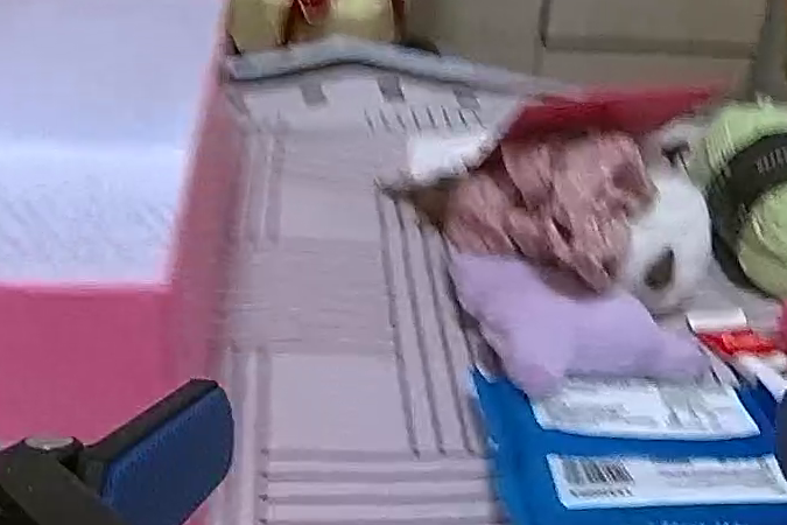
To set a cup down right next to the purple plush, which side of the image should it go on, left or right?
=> right
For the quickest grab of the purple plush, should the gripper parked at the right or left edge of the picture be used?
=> right
